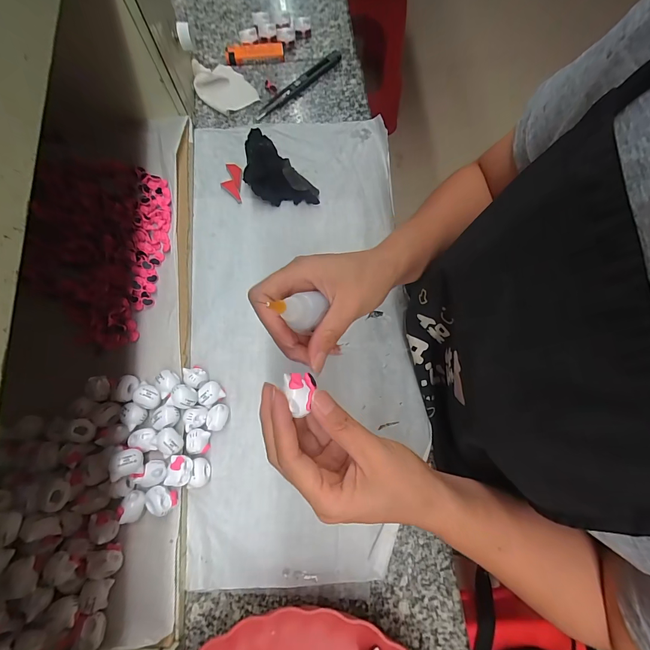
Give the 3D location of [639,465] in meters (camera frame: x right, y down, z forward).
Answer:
(0.146, 0.065, 0.157)

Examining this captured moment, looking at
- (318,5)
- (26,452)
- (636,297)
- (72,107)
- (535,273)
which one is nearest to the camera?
(636,297)

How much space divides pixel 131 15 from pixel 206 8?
0.26m

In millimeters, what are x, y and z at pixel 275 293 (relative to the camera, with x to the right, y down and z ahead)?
(-32, -20, 216)

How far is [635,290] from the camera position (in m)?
0.17

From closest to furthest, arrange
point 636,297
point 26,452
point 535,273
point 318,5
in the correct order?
point 636,297 → point 535,273 → point 26,452 → point 318,5

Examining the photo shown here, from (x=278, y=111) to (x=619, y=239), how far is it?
421 millimetres

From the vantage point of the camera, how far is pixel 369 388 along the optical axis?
35.1cm

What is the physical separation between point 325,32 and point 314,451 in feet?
1.92

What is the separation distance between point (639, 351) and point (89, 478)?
15.70 inches

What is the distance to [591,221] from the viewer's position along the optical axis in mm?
185

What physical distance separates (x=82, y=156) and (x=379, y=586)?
0.55 metres

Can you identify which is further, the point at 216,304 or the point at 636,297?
the point at 216,304

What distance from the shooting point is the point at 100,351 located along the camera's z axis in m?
0.34

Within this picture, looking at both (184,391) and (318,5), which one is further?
(318,5)

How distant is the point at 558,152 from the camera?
212 millimetres

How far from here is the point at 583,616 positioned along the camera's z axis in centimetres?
23.9

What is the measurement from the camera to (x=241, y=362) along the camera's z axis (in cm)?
35.5

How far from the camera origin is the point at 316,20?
0.50m

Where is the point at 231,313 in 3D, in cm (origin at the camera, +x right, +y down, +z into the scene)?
(-10.2, -1.2, 36.7)

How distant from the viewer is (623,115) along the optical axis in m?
0.18

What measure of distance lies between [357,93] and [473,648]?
82.4 centimetres
